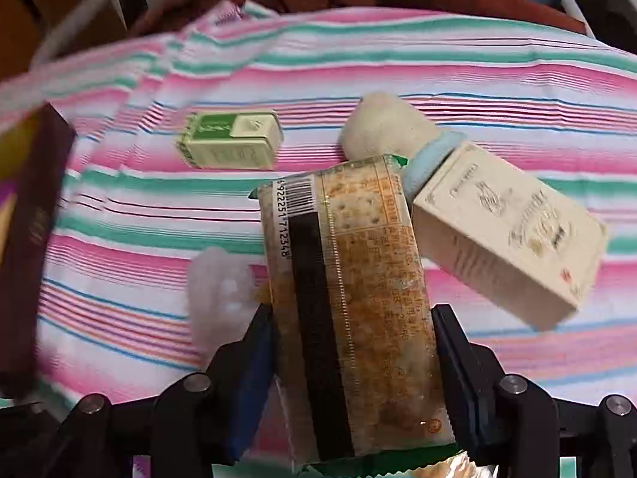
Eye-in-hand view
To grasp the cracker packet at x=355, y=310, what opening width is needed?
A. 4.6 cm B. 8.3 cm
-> A.
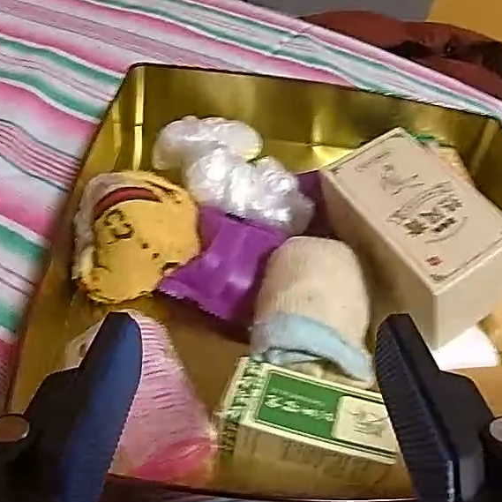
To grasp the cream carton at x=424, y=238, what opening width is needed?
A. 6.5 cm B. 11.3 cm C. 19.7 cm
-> A.
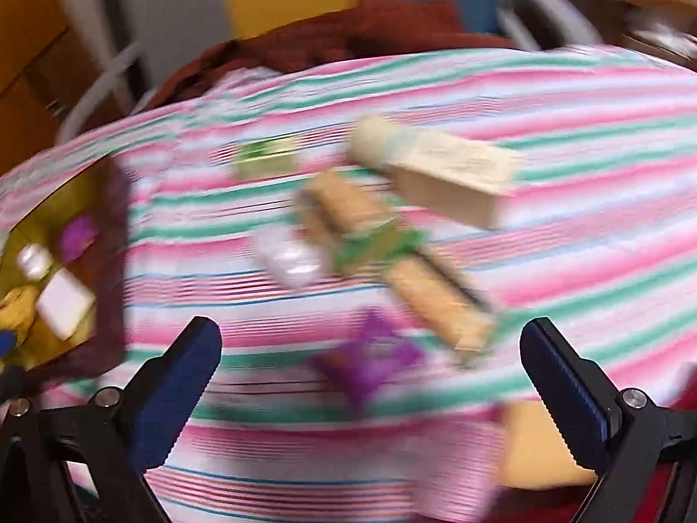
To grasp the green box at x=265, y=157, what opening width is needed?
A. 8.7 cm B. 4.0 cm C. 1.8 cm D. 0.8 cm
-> B.
